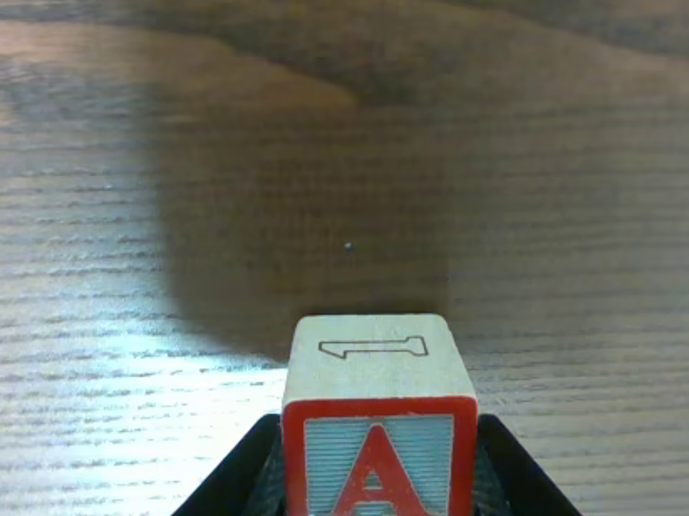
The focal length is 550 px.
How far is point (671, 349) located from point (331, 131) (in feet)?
0.291

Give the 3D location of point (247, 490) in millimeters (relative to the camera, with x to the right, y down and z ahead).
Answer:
(-12, 29, 70)

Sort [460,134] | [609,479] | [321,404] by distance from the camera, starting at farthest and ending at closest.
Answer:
[609,479] → [460,134] → [321,404]

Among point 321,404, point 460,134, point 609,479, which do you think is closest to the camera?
point 321,404

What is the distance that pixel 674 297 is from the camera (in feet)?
0.371

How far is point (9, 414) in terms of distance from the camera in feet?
0.377

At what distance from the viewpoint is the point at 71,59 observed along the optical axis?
94 millimetres

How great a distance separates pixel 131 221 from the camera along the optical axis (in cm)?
10.4

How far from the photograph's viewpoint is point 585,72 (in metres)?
0.098

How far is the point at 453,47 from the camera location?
3.77 inches

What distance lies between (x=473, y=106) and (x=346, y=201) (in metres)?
0.030

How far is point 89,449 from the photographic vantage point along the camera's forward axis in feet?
0.388

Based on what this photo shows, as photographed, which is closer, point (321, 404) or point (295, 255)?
point (321, 404)

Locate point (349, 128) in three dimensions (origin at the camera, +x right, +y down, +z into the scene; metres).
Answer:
(0.001, -0.024, 0.100)

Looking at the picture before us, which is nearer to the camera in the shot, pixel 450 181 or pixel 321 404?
pixel 321 404

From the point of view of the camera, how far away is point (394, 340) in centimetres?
9.3

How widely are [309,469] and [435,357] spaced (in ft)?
0.084

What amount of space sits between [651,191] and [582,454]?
63 millimetres

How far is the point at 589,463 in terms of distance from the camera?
126mm

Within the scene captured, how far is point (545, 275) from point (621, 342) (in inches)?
0.98

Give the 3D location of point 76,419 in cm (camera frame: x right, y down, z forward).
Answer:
(-5.5, 3.4, 11.6)

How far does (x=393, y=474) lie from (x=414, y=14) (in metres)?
0.075

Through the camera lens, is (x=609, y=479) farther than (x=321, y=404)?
Yes
